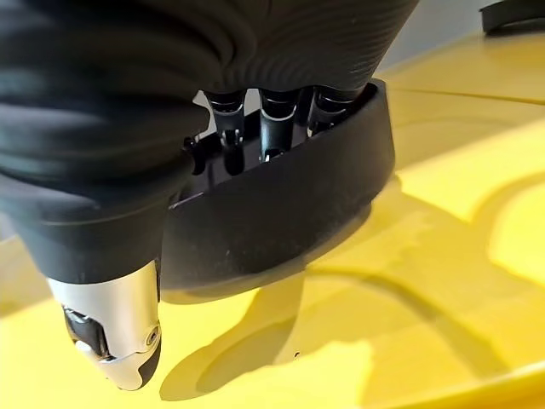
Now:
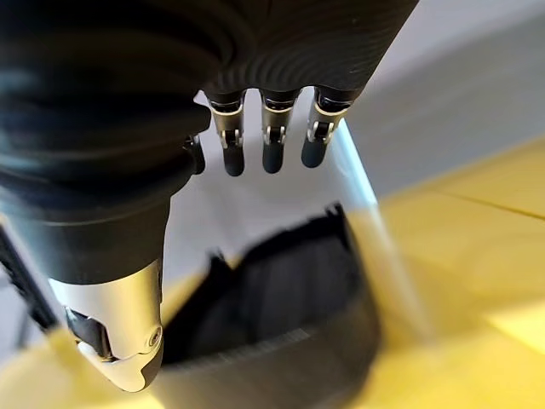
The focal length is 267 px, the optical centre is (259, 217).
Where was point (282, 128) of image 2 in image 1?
on the gripper
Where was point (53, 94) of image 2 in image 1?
on the gripper
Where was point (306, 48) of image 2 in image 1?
on the gripper
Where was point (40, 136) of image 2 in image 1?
on the gripper
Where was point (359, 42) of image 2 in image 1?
on the gripper
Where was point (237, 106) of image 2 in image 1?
on the gripper
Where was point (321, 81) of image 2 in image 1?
on the gripper
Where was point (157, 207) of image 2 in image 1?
on the gripper
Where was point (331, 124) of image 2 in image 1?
on the gripper
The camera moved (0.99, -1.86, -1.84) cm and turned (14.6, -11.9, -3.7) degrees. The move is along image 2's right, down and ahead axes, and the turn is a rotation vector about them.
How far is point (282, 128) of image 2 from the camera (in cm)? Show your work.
Match in image 1: it moves with the camera, so can't triangulate
Estimated depth ≈ 16.9 cm
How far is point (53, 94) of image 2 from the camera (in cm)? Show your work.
Match in image 1: it moves with the camera, so can't triangulate
Estimated depth ≈ 4.1 cm
